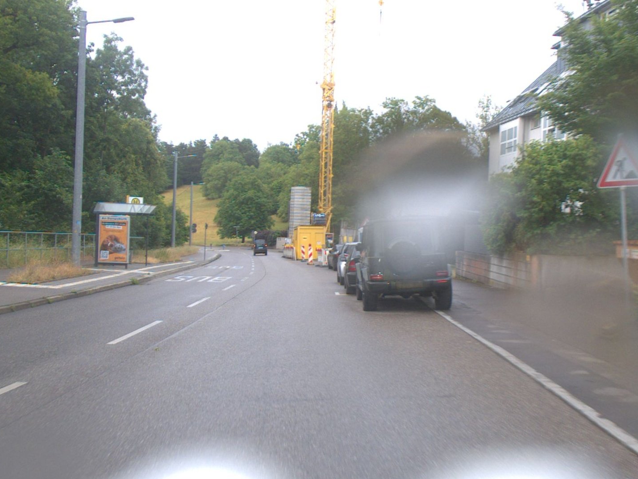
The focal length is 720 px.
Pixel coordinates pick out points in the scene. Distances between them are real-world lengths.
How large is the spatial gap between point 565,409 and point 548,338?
476 cm

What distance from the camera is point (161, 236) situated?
61.2 meters

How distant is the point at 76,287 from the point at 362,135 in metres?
58.2

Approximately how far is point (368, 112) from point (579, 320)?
64.2 m

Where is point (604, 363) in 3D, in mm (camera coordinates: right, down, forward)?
(3412, 1418, 8501)

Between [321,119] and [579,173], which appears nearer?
[579,173]

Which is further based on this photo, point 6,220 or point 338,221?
point 338,221

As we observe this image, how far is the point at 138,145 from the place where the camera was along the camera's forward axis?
167 feet

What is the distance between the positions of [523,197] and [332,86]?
5652 centimetres

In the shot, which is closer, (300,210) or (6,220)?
(6,220)

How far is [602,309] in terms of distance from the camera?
14848 millimetres

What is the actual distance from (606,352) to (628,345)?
2.77ft

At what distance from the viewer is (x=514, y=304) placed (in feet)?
53.5

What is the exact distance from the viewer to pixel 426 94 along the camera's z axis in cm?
7840

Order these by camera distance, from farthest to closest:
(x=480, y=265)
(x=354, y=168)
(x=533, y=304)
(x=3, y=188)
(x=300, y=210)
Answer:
(x=354, y=168), (x=300, y=210), (x=3, y=188), (x=480, y=265), (x=533, y=304)

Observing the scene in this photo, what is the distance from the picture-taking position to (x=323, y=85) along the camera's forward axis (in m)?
73.0

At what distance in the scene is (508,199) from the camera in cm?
1795

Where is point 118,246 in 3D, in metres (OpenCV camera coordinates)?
(-8.76, 0.29, 31.91)

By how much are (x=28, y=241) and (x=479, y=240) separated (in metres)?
21.3

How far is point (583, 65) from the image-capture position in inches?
732

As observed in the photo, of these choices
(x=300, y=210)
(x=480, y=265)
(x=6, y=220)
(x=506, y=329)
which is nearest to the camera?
(x=506, y=329)

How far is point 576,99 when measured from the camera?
19483mm

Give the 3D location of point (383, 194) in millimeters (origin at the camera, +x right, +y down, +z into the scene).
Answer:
(7123, -4785, 79419)
